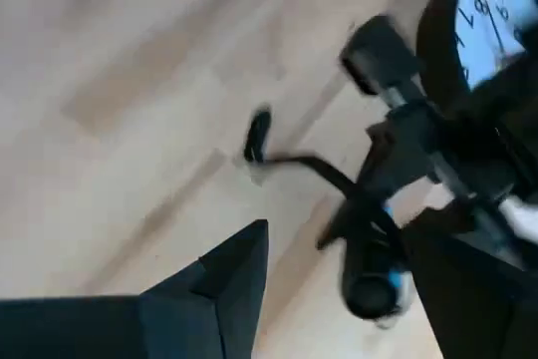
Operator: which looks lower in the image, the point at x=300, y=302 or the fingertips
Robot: The point at x=300, y=302.
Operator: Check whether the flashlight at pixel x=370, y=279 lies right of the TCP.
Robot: Yes
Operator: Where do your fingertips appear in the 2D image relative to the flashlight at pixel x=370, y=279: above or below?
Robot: Above.
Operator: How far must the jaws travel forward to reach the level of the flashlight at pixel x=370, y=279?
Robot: 0.5 inches.
